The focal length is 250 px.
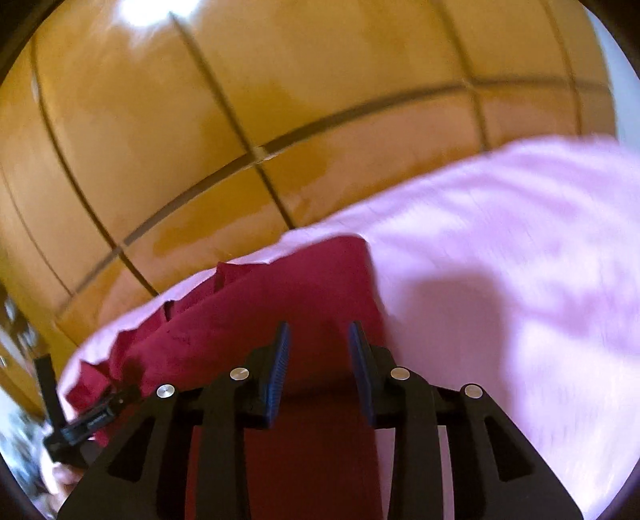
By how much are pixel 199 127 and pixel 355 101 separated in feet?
0.761

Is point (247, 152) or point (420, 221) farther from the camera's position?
point (247, 152)

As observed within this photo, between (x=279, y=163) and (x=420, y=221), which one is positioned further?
(x=279, y=163)

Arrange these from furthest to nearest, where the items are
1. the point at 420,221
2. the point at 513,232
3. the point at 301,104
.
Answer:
the point at 301,104, the point at 420,221, the point at 513,232

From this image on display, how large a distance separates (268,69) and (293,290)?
29.7cm

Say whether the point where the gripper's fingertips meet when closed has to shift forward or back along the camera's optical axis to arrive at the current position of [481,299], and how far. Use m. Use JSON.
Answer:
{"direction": "forward", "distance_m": 0.024}

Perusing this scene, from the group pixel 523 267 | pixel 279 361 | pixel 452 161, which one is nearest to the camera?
pixel 279 361

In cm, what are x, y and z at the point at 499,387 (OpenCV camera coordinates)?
(10.8, 7.2, 10.3)

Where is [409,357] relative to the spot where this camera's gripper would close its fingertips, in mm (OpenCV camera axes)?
(60, 25, 19)

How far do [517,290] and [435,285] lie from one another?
0.234 ft

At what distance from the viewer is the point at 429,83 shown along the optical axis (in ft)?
0.859

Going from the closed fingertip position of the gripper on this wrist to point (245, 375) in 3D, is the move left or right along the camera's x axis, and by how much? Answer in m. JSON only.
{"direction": "left", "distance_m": 0.027}

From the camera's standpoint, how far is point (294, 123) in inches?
12.08

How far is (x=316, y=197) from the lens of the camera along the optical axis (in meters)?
0.378

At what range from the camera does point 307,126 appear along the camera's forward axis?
0.311 metres

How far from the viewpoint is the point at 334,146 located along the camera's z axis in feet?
1.080

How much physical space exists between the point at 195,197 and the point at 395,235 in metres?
0.320

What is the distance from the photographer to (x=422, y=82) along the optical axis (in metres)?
0.261

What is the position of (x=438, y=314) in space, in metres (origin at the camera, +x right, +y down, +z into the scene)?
(0.088, 0.036, 0.163)

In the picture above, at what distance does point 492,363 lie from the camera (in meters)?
0.116

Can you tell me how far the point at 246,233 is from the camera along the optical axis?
1.346 feet

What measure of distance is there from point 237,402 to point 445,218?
25.1cm

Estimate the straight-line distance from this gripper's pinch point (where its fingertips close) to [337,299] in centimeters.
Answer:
6.1

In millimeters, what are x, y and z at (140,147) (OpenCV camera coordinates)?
(-299, -200, 296)

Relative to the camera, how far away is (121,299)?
19.46 inches

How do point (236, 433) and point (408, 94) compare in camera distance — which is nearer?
point (236, 433)
